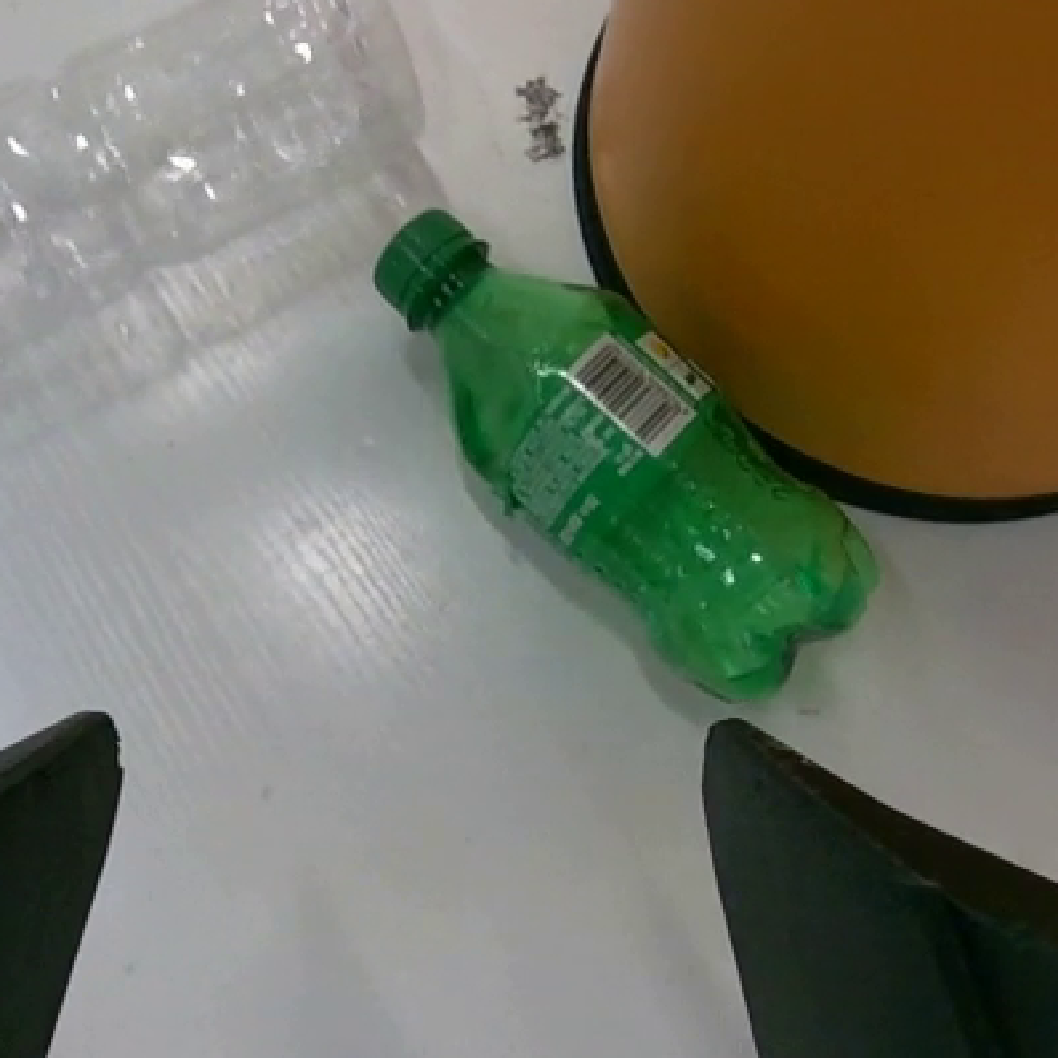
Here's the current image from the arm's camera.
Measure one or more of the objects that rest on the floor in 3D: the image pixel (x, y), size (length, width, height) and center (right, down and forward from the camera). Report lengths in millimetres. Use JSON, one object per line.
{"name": "green plastic bottle", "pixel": [588, 429], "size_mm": [155, 55, 58], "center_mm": [17, -21, 294]}

